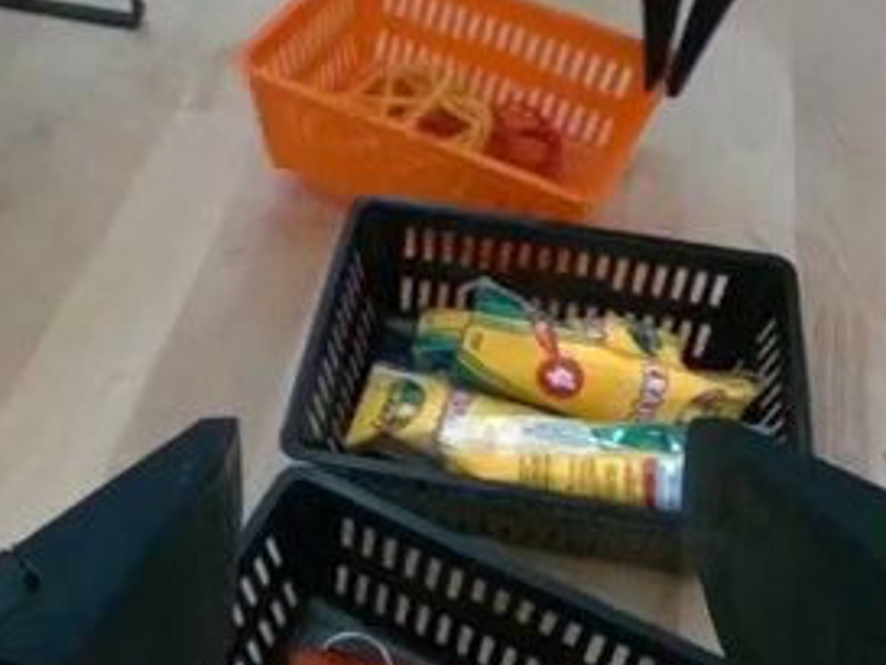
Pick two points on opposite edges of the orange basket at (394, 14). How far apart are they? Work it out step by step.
Physical size ≈ 16.2 cm
Opposite edges: (261, 36), (625, 164)
Apparent size = √((625 − 261)² + (164 − 36)²) = 386 px
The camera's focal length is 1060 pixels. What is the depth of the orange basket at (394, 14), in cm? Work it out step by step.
Depth = focal length × physical size / apparent size = 1060 × 16.2 / 386 = 44.5 cm
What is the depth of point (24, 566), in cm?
7.2
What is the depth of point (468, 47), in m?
0.467
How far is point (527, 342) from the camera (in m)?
0.343
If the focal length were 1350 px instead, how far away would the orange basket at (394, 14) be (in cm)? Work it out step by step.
Depth = focal length × physical size / apparent size = 1350 × 16.2 / 386 = 56.7 cm
